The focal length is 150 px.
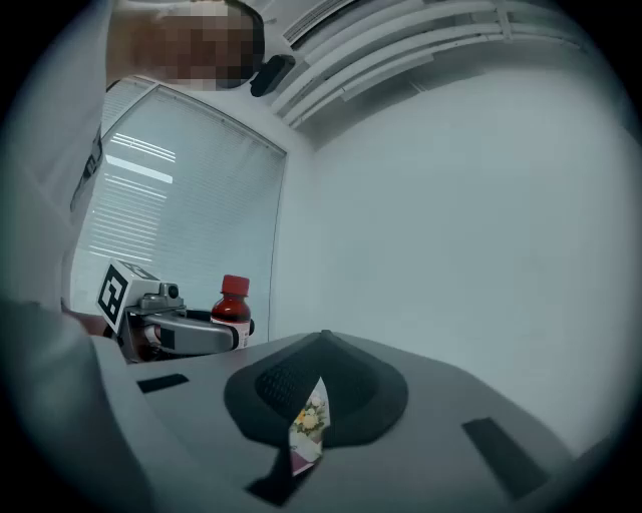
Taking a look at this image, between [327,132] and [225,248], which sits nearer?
[225,248]

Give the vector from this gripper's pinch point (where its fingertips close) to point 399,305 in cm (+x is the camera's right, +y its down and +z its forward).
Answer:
(34.7, 16.5, 49.4)

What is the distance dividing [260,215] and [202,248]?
0.38 meters

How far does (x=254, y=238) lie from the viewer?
819 mm

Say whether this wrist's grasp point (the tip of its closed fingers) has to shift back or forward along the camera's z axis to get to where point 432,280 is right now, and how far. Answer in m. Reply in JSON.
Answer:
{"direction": "forward", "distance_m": 0.430}

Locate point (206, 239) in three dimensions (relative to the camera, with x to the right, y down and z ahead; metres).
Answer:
(-0.575, -0.076, 0.646)

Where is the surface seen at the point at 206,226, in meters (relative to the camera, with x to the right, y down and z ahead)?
(-0.583, -0.143, 0.651)

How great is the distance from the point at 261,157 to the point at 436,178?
107.4 centimetres

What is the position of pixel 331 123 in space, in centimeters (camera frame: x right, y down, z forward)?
(10.0, -133.5, 124.7)

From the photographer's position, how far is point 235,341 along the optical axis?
0.12m

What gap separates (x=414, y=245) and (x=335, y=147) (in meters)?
1.03

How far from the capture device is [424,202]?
2.007 feet

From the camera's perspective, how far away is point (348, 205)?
2.936 ft

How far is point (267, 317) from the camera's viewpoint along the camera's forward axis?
0.80 metres

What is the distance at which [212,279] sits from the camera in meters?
0.64

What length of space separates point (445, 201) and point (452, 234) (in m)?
0.16

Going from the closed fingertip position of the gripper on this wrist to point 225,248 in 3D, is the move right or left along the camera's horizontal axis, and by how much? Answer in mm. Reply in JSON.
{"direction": "left", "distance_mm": 491}

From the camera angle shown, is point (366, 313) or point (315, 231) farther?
point (315, 231)

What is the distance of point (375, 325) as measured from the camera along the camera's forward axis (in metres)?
0.65

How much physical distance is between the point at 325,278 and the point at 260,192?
2.195ft

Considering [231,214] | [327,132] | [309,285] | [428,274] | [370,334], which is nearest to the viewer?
[428,274]

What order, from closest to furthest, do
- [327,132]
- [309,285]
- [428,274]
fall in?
[428,274], [309,285], [327,132]

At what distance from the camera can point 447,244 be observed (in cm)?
52.0

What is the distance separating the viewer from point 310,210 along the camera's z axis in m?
1.11

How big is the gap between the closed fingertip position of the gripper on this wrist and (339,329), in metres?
0.74

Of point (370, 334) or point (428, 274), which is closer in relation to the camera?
point (428, 274)

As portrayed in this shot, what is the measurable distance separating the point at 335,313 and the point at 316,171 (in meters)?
1.10
